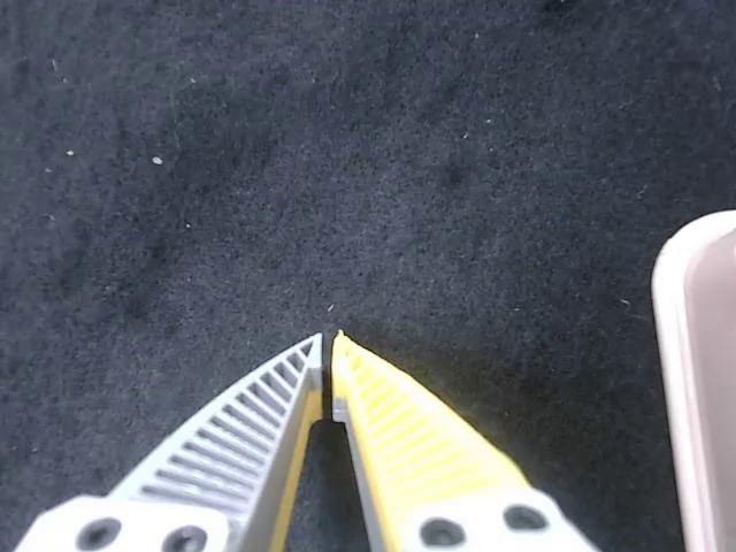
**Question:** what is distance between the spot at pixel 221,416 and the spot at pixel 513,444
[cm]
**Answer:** 7.3 centimeters.

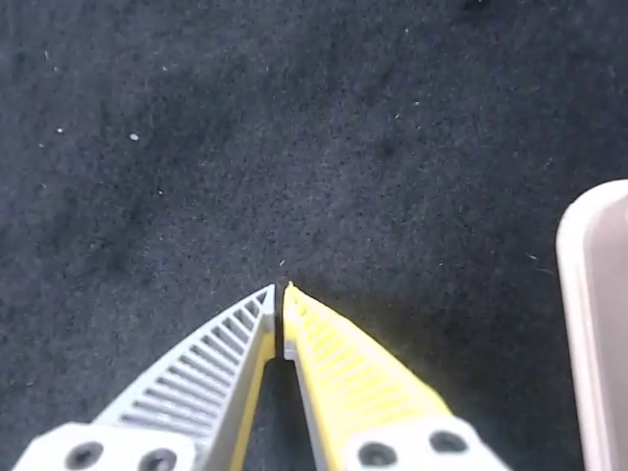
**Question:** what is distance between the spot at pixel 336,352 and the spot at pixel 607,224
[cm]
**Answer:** 9.1 centimeters.

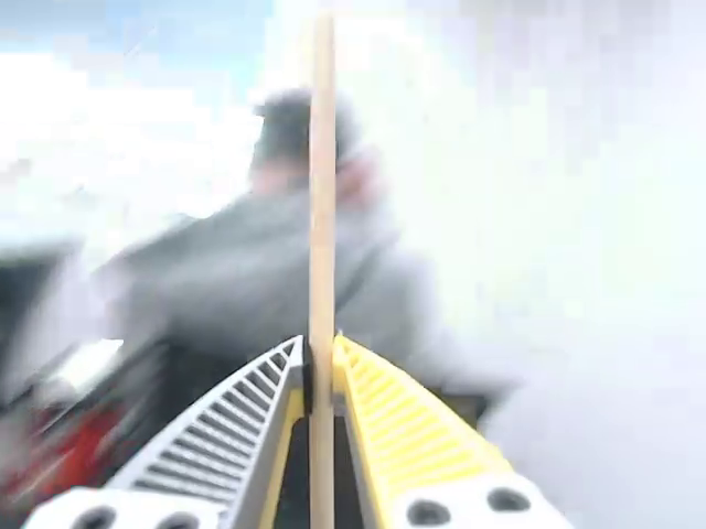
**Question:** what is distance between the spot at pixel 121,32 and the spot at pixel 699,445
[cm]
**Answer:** 217.3 centimeters.

